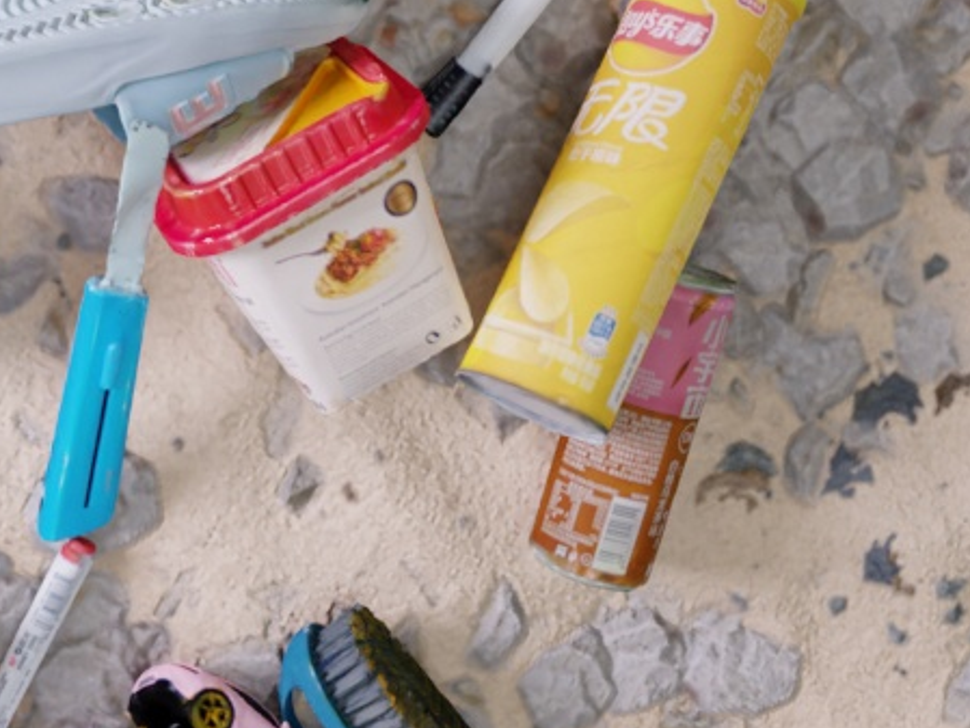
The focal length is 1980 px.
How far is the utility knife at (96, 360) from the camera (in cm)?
80.2
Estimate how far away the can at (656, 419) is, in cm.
89.4
